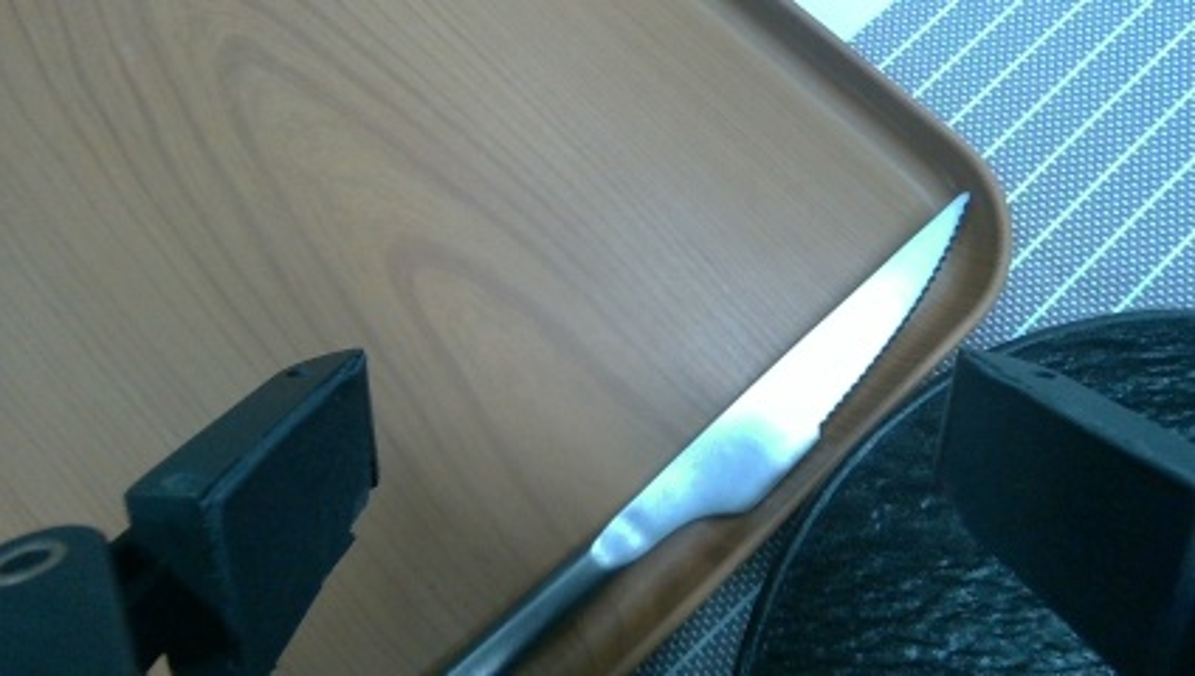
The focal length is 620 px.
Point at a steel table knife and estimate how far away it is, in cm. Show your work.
Location: (768, 440)
Edges: (706, 432), (763, 493)
Size in the image = sqrt((763 - 706)^2 + (493 - 432)^2) = 83 px
Actual size ≈ 2.0 cm
Depth = focal length * actual size / size in the image = 620 * 2.0 / 83 = 14.9 cm
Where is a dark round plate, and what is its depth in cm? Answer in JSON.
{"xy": [906, 564], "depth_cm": 13.0}
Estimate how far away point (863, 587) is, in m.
0.13
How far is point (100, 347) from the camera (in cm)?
16.5
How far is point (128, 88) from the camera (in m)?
0.18
